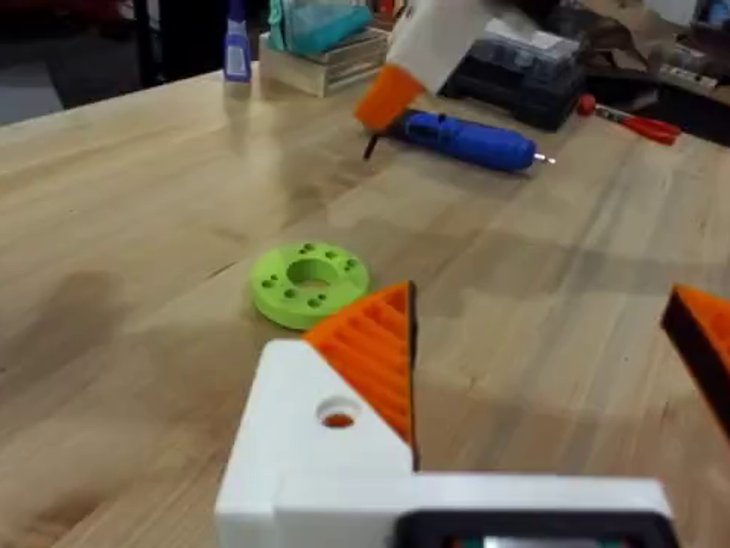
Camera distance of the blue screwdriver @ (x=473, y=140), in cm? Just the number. 63.5
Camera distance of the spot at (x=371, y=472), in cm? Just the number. 11.6
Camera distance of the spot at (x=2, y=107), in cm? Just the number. 120.0
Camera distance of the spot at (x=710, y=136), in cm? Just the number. 92.2
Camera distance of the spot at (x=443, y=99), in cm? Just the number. 82.8
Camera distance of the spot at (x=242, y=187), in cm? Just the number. 55.0
